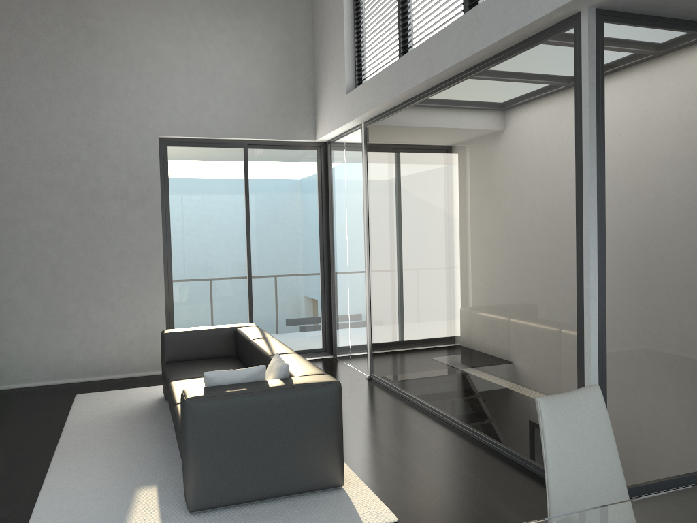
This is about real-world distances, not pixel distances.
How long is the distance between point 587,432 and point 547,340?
63.5 inches

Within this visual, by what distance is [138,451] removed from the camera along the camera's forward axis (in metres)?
4.36

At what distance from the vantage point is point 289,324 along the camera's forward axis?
24.7 ft

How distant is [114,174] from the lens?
21.9ft

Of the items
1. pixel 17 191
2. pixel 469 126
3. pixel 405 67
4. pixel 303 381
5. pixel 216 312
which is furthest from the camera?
pixel 216 312

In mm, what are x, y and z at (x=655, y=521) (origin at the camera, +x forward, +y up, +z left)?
(1614, -696, -820)

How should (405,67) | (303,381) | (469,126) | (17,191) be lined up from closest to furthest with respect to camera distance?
(303,381) < (469,126) < (405,67) < (17,191)

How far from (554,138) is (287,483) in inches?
99.4

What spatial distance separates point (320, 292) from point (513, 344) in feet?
13.0

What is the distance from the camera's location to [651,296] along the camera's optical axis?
3.42 meters

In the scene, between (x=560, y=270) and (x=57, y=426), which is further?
(x=57, y=426)

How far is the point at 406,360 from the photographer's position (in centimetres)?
556

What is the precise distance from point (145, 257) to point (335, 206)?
7.49 feet

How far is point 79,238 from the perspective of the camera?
6.57 meters

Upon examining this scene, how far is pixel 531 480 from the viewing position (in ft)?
12.1

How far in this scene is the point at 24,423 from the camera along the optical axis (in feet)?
16.8

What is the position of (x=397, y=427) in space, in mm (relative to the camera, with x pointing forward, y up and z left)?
(4770, -1310, -385)

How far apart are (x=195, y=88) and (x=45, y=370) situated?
3.51 m

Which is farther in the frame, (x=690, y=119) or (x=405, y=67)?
(x=405, y=67)

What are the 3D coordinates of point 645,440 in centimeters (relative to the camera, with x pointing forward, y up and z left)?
(344, -102, -169)

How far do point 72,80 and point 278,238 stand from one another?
284 cm

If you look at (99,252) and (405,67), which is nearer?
(405,67)

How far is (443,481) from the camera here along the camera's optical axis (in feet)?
12.2
